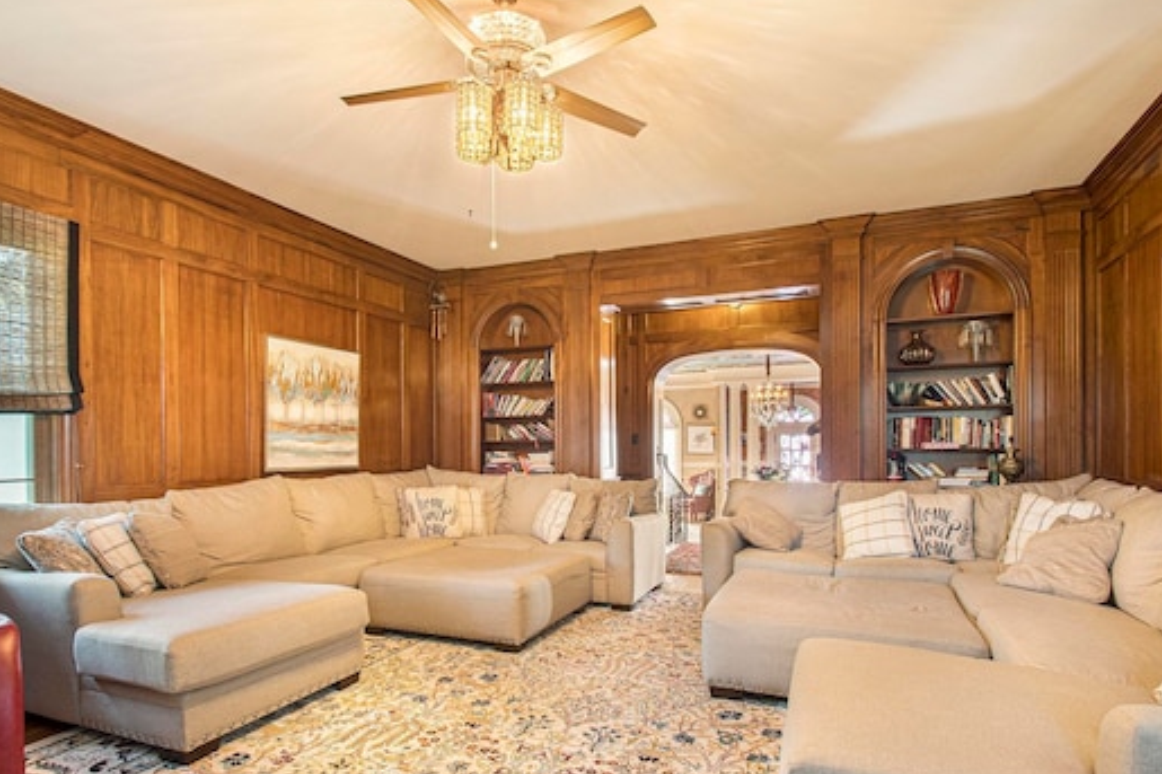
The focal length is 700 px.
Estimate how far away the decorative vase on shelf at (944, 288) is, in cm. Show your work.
Endpoints: (946, 267), (946, 315)
Actual size ≈ 34.2 cm
Size in pixels = 315 - 267 = 48 px
Depth = focal length × actual size / size in pixels = 700 × 34.2 / 48 = 498.8 cm
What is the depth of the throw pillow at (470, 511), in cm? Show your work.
Endpoints: (469, 486), (474, 536)
Actual size ≈ 37.6 cm
Size in pixels = √((474 - 469)² + (536 - 486)²) = 50 px
Depth = focal length × actual size / size in pixels = 700 × 37.6 / 50 = 526.4 cm
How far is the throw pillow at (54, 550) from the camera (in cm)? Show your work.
Endpoints: (16, 539), (104, 573)
Actual size ≈ 38.9 cm
Size in pixels = √((104 - 16)² + (573 - 539)²) = 94 px
Depth = focal length × actual size / size in pixels = 700 × 38.9 / 94 = 289.7 cm
